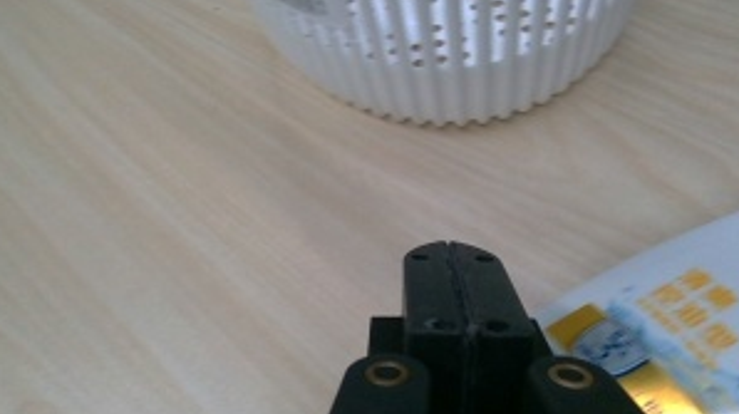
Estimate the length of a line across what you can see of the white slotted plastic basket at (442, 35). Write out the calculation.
Real size ≈ 11.8 cm
Edge pixels: (269, 35), (616, 35)
Apparent size = 616 - 269 = 347 px
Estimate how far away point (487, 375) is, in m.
0.075
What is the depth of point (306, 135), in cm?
20.0
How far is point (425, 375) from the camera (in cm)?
7.0
